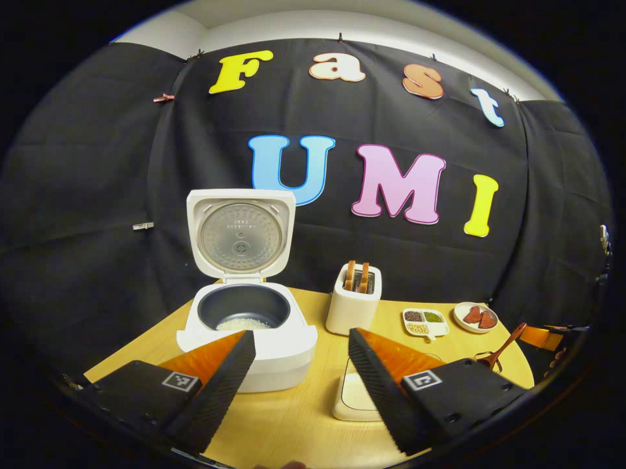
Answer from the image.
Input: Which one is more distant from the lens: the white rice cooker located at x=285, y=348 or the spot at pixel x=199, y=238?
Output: the spot at pixel x=199, y=238
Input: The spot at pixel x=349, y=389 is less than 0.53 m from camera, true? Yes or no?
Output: yes
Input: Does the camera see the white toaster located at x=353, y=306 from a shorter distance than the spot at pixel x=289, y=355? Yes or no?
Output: no
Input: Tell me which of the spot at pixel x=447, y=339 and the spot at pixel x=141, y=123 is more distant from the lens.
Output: the spot at pixel x=141, y=123
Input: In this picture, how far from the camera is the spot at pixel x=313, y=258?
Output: 0.81 m
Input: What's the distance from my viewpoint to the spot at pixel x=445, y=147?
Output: 0.63 m
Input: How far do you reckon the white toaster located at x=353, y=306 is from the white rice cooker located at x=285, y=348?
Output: 0.27 m
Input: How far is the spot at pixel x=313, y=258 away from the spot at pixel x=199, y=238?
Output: 0.47 m
